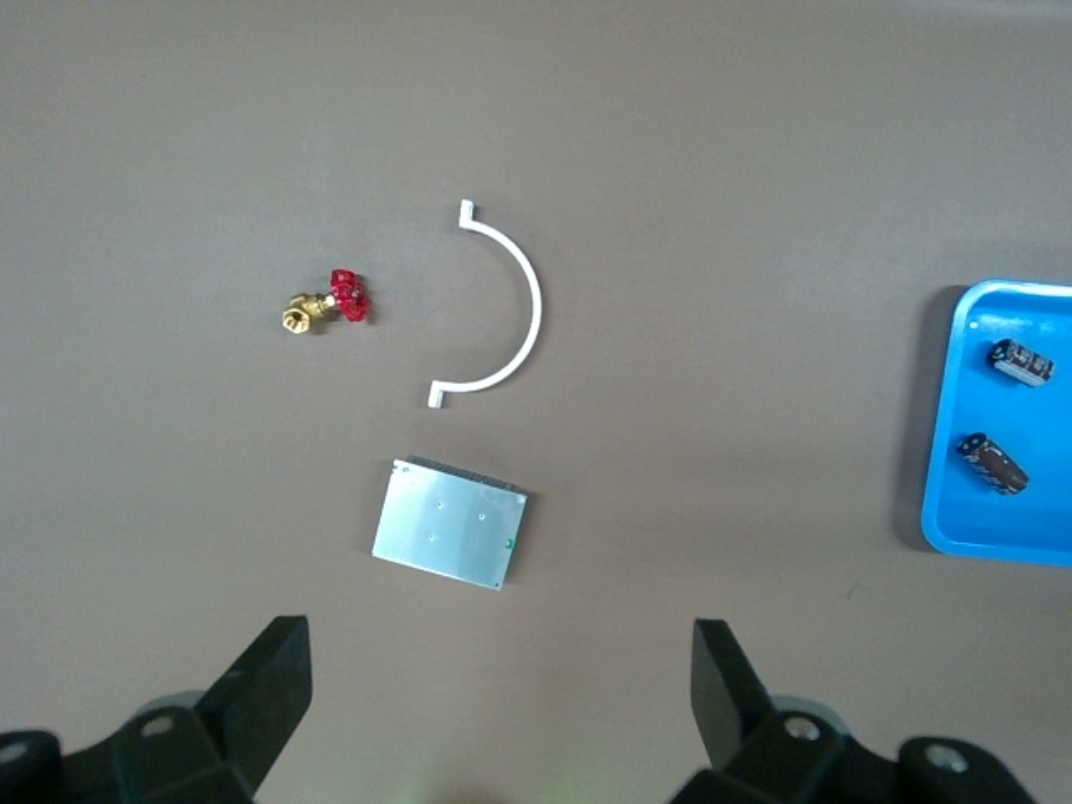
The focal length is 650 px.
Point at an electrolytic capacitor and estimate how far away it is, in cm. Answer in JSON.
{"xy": [984, 456], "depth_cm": 60.7}
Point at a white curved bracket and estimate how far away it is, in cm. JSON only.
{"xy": [441, 386], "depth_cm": 62.0}
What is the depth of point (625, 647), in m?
0.67
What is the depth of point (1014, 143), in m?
0.61
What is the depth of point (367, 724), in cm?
68.3
